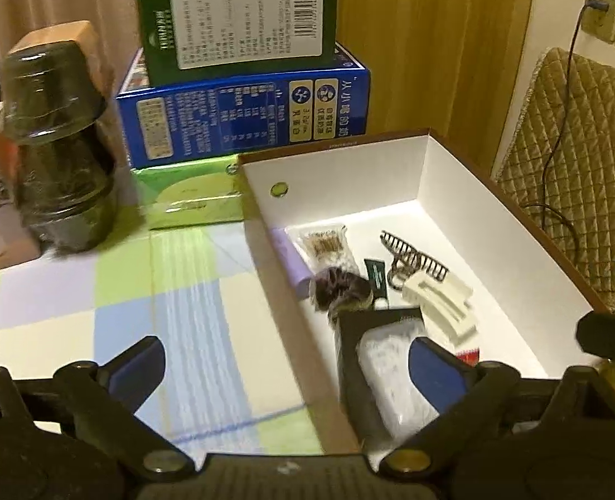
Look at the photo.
Determine whether the light green box at (192, 197) is positioned farther from the camera than the point at (586, 284). Return a boolean. True
camera to the cream clip at (443, 302) distance pls
(Unit: inches) That's 16.5 inches.
I want to know how far the white-lined brown box at (463, 197) is from the camera. (Unit: inches) Approximately 18.1 inches.
When you look at this picture and think about how far things are from the camera, which would you say is nearer, the point at (524, 315) or the quilted chair at (597, 197)? Closer: the point at (524, 315)
how far the dark wrapped jar at (58, 147) from the quilted chair at (597, 197)
(Unit: inches) Approximately 34.2 inches.
Work out how far the point at (124, 449) is from the point at (344, 227). (Unit: inches) Around 18.3 inches, point to point.
Verify: the green carton at (236, 16) has smaller depth from the camera than the blue carton at (245, 114). Return a boolean. True
Tell me which of the dark wrapped jar at (58, 147) and the point at (591, 275) sits nearer to the lens. Going with the dark wrapped jar at (58, 147).
